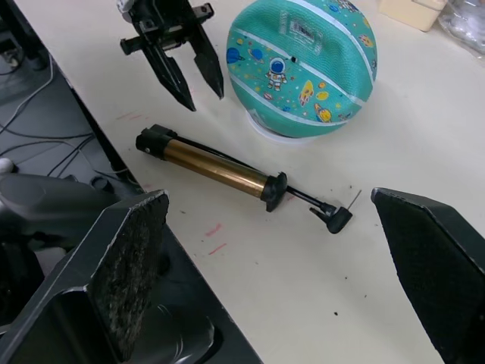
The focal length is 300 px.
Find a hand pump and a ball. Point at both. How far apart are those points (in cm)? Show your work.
Hand pump: pixel (216, 169), depth ≈ 33.4 cm
Ball: pixel (303, 65), depth ≈ 31.9 cm
Difference in the image plane ≈ 14.8 cm
Depth difference = 33.4 − 31.9 = 1.5 cm
Distance = √(difference in the image plane² + depth difference²) = √(14.8² + 1.5²) = 14.9 cm
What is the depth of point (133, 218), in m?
0.07
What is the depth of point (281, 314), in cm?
28.3
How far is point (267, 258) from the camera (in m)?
0.31
